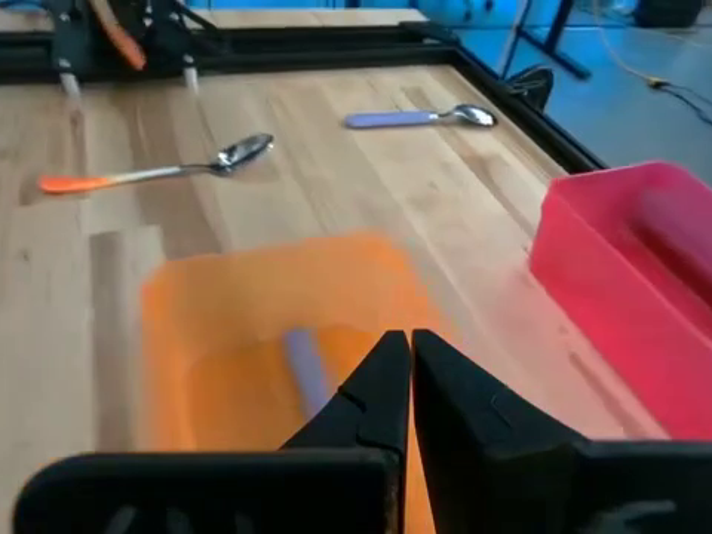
how about the spot at pixel column 690, row 239, is it farther than 20 centimetres from the camera
Answer in JSON.
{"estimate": true}
If you measured from the camera, would the spot at pixel column 427, row 341 or the spot at pixel column 39, row 503 be closer? Answer in JSON.
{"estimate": "spot at pixel column 39, row 503"}
The spot at pixel column 196, row 285 closer than the spot at pixel column 602, row 125? Answer in JSON.
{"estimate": true}
